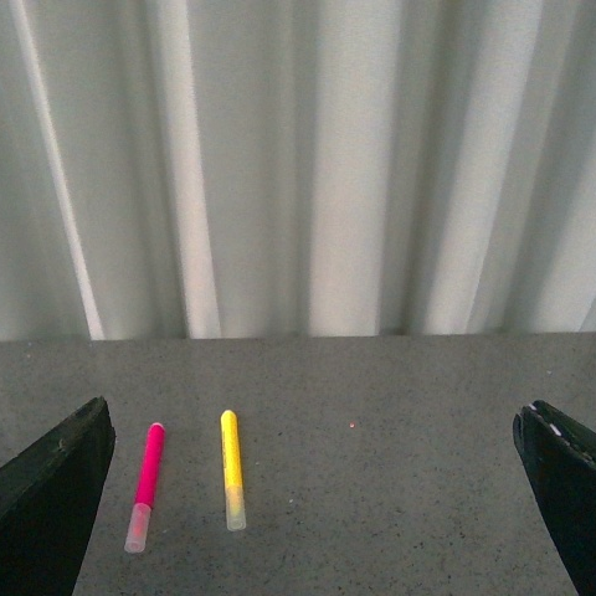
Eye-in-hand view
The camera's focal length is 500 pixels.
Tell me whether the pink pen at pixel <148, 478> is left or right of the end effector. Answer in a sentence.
With respect to the fingers, the pink pen at pixel <148, 478> is located on the left.
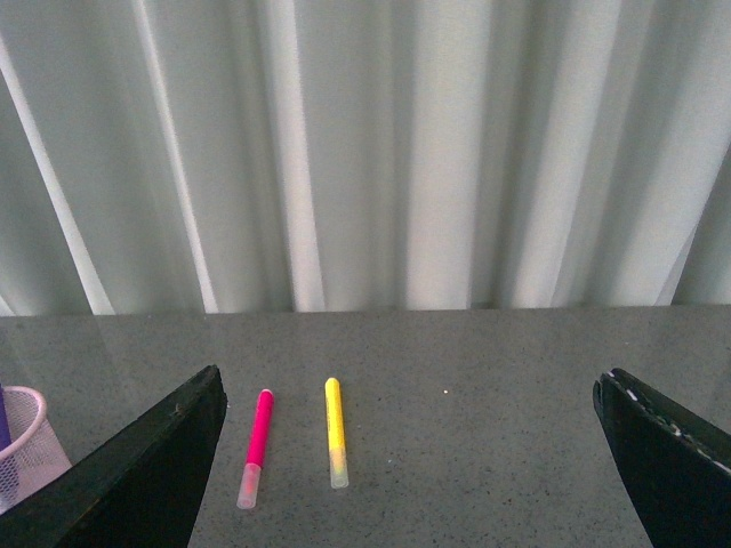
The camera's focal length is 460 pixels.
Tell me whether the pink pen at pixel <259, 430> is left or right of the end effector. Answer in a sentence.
With respect to the fingers, the pink pen at pixel <259, 430> is located on the left.
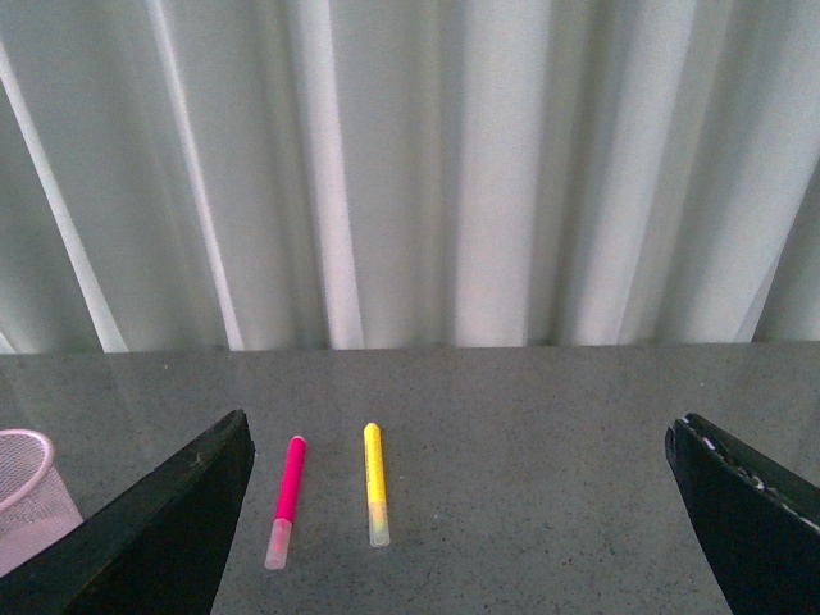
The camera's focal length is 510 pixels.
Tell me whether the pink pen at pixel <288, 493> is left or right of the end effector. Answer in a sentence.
With respect to the fingers, the pink pen at pixel <288, 493> is located on the left.
